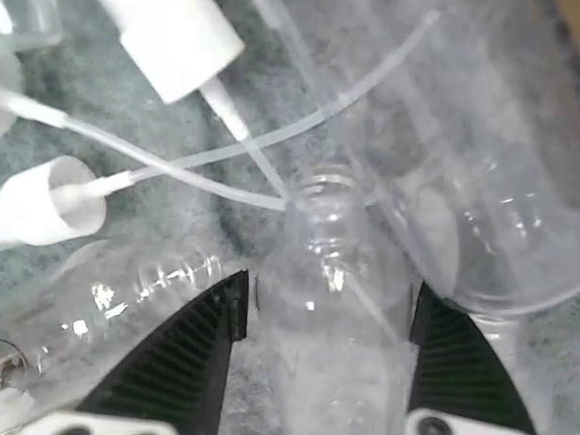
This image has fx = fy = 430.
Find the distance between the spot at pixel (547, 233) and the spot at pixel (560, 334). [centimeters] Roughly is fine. Roughly 4cm.
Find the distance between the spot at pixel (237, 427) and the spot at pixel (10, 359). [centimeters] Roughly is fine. Roughly 10cm.
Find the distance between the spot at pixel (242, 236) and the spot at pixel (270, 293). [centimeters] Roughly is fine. Roughly 2cm.
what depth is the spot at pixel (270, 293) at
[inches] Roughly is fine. Roughly 5in.
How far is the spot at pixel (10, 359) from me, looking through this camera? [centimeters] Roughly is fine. Roughly 18cm.
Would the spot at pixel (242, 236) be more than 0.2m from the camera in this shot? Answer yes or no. No.
